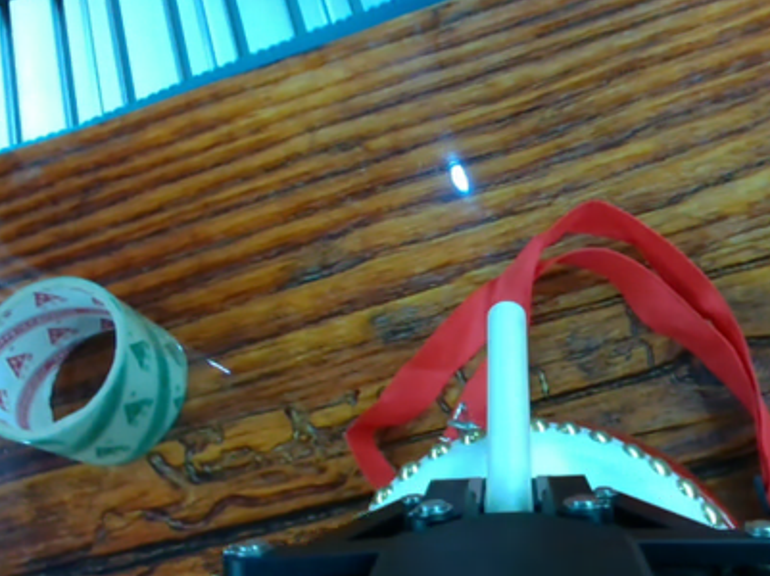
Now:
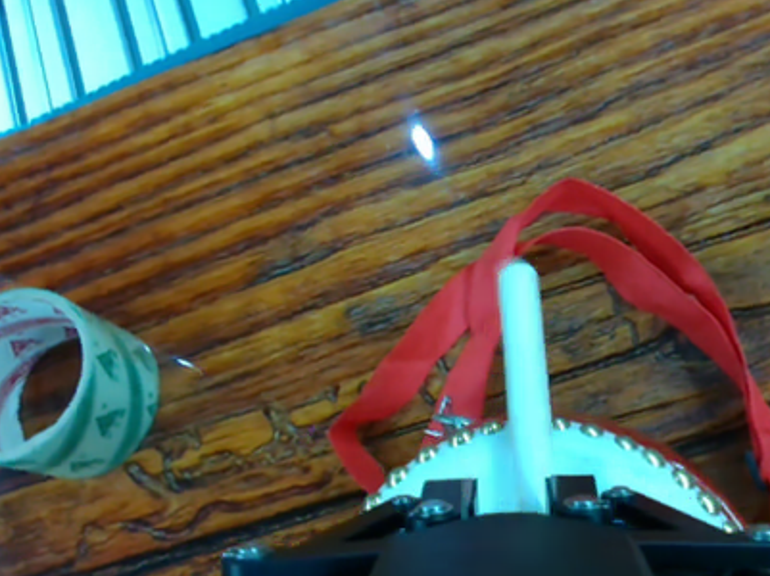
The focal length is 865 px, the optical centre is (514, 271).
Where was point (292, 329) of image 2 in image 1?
[318, 333]
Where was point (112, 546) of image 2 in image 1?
[129, 532]
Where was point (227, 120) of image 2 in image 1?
[269, 131]
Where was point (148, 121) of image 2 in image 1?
[194, 129]
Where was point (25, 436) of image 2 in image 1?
[56, 418]
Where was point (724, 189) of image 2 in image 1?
[746, 219]
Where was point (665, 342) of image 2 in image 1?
[680, 366]
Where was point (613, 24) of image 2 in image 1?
[644, 55]
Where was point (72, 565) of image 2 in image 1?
[89, 549]
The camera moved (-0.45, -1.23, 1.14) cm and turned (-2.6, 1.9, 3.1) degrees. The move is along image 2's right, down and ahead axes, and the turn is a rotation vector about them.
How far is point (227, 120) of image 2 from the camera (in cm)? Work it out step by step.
Match in image 1: (269, 131)
Lens distortion: small
Corrected for the turn = (269, 131) rotated by (2.6, -1.9, -3.1) degrees = (227, 103)
Shift in y = 103 − 120 = -17 px
Pixels from centre = 103 − 271 = -168 px
Depth = (focal length × move down − pixels from centre × move ahead) / shift = (865 × (-1.23) − (-168) × 1.14) / (-17) = (-1063.95 − (-191.52)) / (-17) = -872.43 / (-17) = 51.3 cm
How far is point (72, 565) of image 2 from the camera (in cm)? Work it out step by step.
Match in image 1: (89, 549)
Lens distortion: small
Corrected for the turn = (89, 549) rotated by (2.6, -1.9, -3.1) degrees = (74, 534)
Shift in y = 534 − 565 = -31 px
Pixels from centre = 534 − 271 = 263 px
Depth = (focal length × move down − pixels from centre × move ahead) / shift = (865 × (-1.23) − 263 × 1.14) / (-31) = (-1063.95 − 299.82) / (-31) = -1363.77 / (-31) = 44.0 cm
